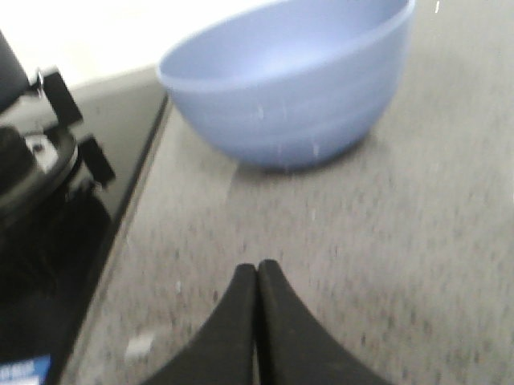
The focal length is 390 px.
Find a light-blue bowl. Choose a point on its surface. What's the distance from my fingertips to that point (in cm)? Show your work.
Where the fingertips would meet: at (262, 290), depth ≈ 11.7 cm
Light-blue bowl: at (286, 83), depth ≈ 16.4 cm
Forward = object depth - fingertip depth = 16.4 - 11.7 = 4.7 cm
Right of the fingertips ≈ 1.0 cm
Down from the fingertips ≈ -7.4 cm
Straight-line distance = √(forward² + right² + down²) = √(4.7² + 1.0² + (-7.4)²) = 8.8 cm
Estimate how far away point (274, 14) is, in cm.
29.5
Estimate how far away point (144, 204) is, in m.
0.259
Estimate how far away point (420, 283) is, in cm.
15.7
